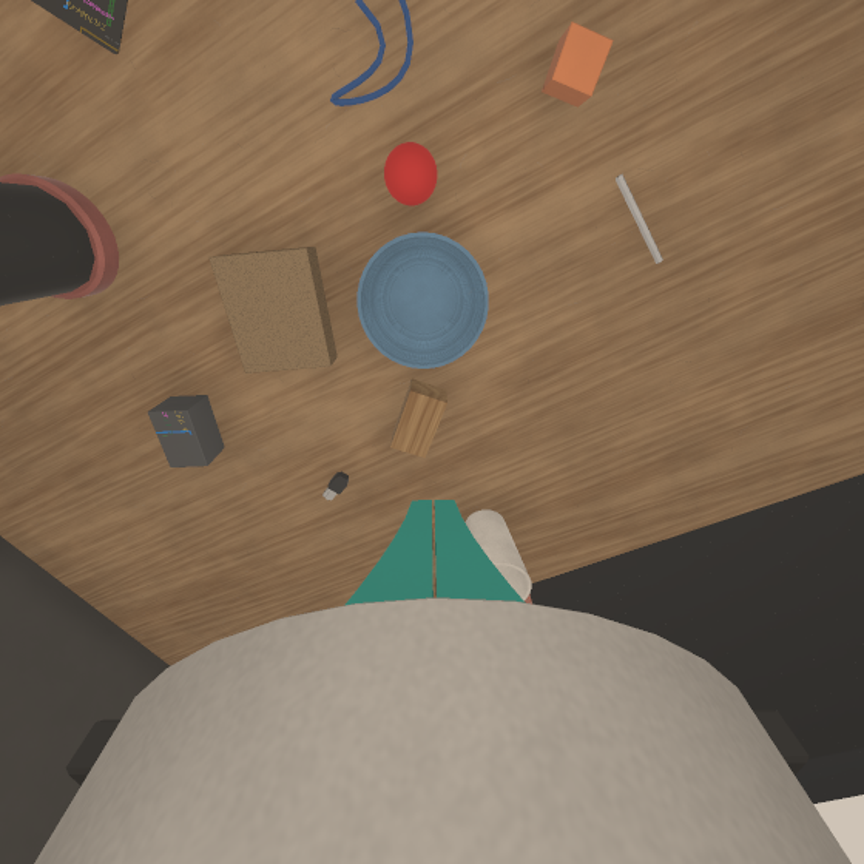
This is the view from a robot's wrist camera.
Give me the fingertip distance to the driver bit. Tell me briefly. Answer: Straight-line range from the fingertips to the driver bit: 0.340 m.
Give me the fingertip distance to the ball. Tell me briefly. Answer: Straight-line range from the fingertips to the ball: 0.269 m.
Give me the fingertip distance to the block at (418, 418). Tell me briefly. Answer: Straight-line range from the fingertips to the block at (418, 418): 0.275 m.
